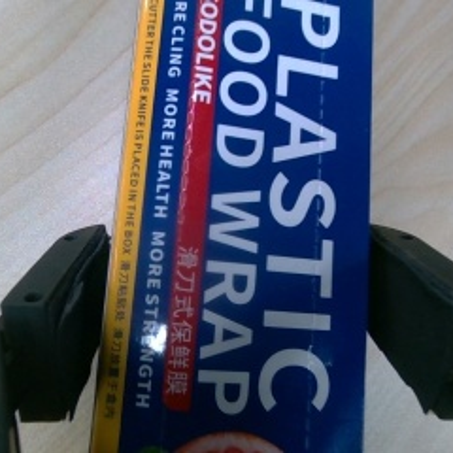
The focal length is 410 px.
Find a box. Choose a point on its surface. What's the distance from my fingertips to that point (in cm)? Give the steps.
Where the fingertips would meet: pixel (229, 253), depth: about 11.4 cm
Box: pixel (231, 372), depth: about 6.5 cm
Ahead = object depth - fingertip depth = 6.5 - 11.4 = -4.9 cm
Right of the fingertips: about -0.4 cm
Down from the fingertips: about 1.6 cm
Straight-line distance = sqrt(ahead^2 + right^2 + down^2) = sqrt((-4.9)^2 + (-0.4)^2 + 1.6^2) = 5.2 cm
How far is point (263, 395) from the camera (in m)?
0.07
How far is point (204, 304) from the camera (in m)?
0.07
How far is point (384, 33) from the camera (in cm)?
15.2
